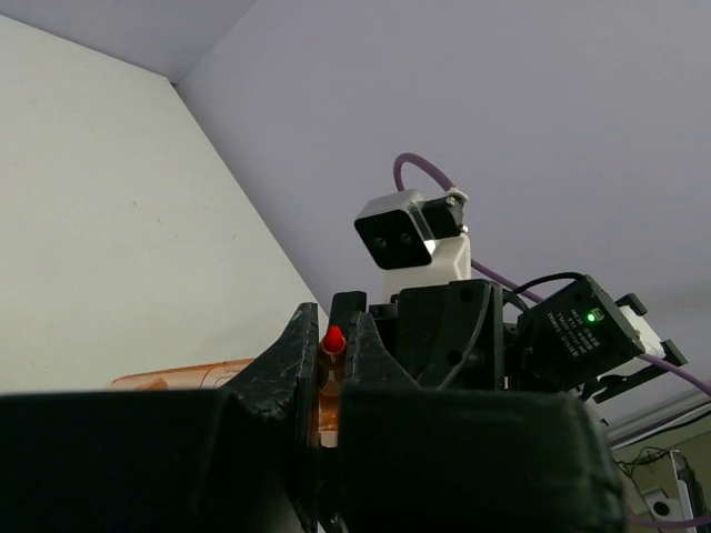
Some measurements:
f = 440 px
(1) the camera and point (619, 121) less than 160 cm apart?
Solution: yes
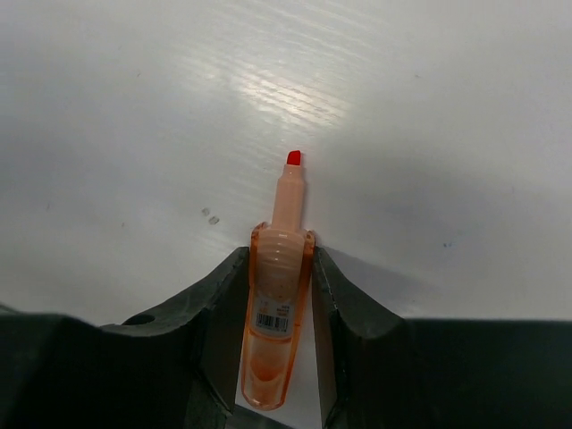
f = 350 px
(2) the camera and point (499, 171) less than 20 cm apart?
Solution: yes
